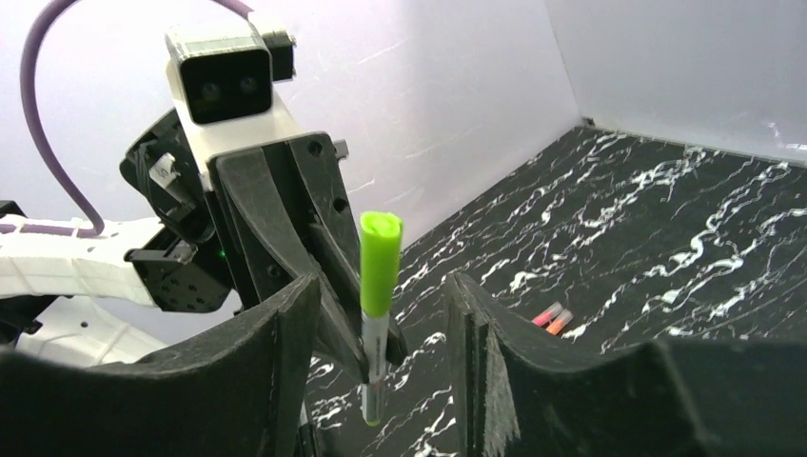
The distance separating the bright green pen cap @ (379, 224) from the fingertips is 3.6 centimeters.
